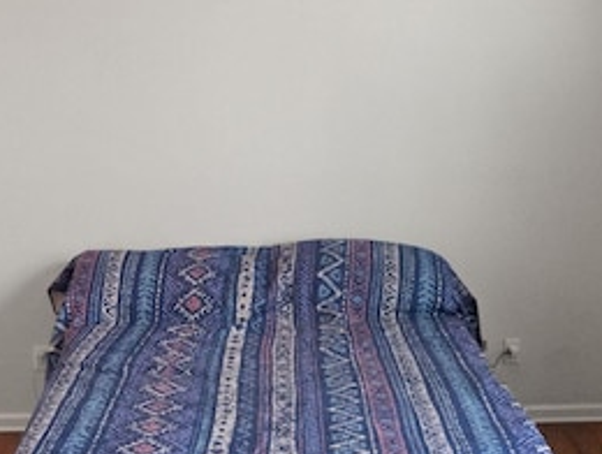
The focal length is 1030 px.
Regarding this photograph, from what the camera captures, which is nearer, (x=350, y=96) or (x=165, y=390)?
(x=165, y=390)

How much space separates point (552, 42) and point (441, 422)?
1810 millimetres

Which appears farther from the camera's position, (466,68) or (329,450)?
(466,68)

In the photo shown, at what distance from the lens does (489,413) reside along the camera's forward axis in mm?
2872

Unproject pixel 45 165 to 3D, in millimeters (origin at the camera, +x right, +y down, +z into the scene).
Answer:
(-993, -238, 3974)

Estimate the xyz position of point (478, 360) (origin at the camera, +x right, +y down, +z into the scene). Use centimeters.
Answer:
(56, 42, 334)

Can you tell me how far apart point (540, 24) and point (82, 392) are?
7.27 ft

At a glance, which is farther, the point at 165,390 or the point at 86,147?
the point at 86,147

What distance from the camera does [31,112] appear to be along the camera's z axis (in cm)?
393

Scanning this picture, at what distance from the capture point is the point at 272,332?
11.8 feet

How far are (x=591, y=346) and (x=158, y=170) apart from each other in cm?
189

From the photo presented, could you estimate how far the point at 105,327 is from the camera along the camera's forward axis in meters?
3.67

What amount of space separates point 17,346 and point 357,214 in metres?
1.46

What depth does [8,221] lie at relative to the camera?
401 cm

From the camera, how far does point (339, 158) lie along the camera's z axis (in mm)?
4043

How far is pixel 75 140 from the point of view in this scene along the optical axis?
13.0 feet

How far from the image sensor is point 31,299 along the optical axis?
13.4 feet

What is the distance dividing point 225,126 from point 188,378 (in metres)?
1.19

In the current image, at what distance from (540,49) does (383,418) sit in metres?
1.80

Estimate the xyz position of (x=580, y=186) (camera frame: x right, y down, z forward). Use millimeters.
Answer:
(1098, -162, 4115)

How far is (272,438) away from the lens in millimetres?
2723
